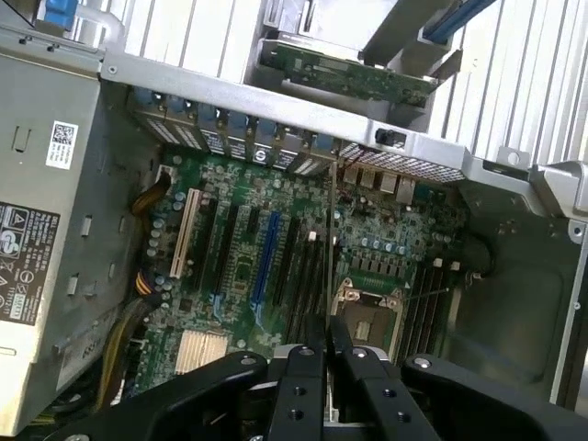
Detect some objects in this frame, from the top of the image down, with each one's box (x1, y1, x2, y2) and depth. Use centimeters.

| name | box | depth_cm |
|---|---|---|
| green circuit board | [269, 42, 437, 107] | 33.5 |
| green circuit board | [133, 147, 329, 393] | 35.0 |
| green motherboard | [132, 147, 467, 394] | 36.3 |
| black yellow cable bundle | [130, 172, 172, 232] | 28.8 |
| metal expansion slot cover | [170, 188, 201, 278] | 34.5 |
| black yellow cable bundle | [135, 271, 153, 296] | 31.8 |
| black yellow cable bundle | [95, 294, 162, 412] | 27.6 |
| black yellow cable bundle | [29, 413, 56, 426] | 27.2 |

